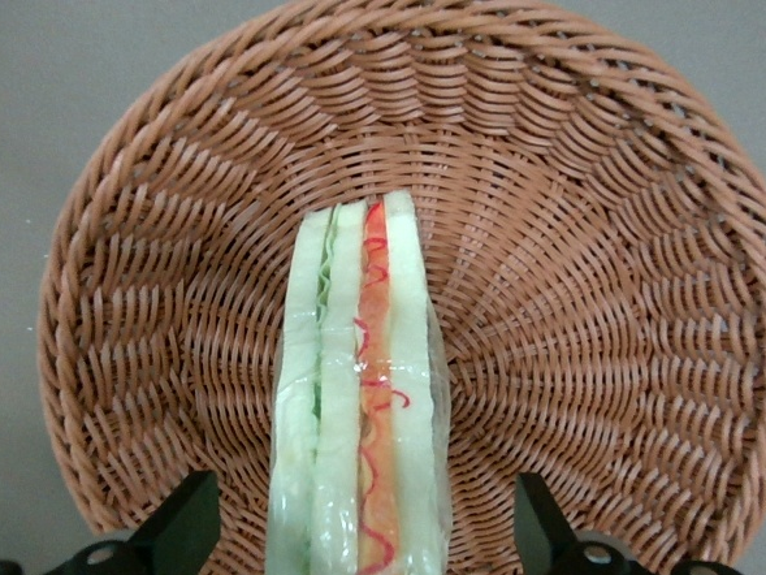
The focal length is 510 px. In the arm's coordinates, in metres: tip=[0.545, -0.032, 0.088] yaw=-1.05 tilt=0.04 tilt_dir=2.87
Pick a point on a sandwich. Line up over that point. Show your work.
Sandwich: pixel (359, 431)
Spot straight below the gripper: (370, 480)
Gap right in the image ≈ -0.001 m
Gap up in the image ≈ 0.022 m
Image right, in the arm's axes = (cos(yaw), sin(yaw)) = (cos(-1.05), sin(-1.05)) = (0.498, -0.867)
Image up, in the arm's axes = (-sin(yaw), cos(yaw)) = (0.867, 0.498)
Move = gap right × image right + gap up × image up = -0.001 × (0.498, -0.867) + 0.022 × (0.867, 0.498) = (0.019, 0.012) m
Target = tip + move = (0.545, -0.032) + (0.019, 0.012) = (0.564, -0.020) m
Length of the move = √(0.019² + 0.012²) = 0.022 m
Lined up before moving (within 0.02 m)? 0.022 ≥ 0.02, so no
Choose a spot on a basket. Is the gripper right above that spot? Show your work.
Basket: pixel (598, 299)
Spot straight below the gripper: (370, 480)
Gap right in the image ≈ 0.096 m
Gap up in the image ≈ 0.046 m
Image right, in the arm's axes = (cos(yaw), sin(yaw)) = (cos(-1.05), sin(-1.05)) = (0.498, -0.867)
Image up, in the arm's axes = (-sin(yaw), cos(yaw)) = (0.867, 0.498)
Move = gap right × image right + gap up × image up = 0.096 × (0.498, -0.867) + 0.046 × (0.867, 0.498) = (0.088, -0.060) m
Target = tip + move = (0.545, -0.032) + (0.088, -0.060) = (0.633, -0.092) m
Length of the move = √(0.088² + (-0.060)²) = 0.107 m
Lined up (within 0.02 m)? 0.107 ≥ 0.02, so no
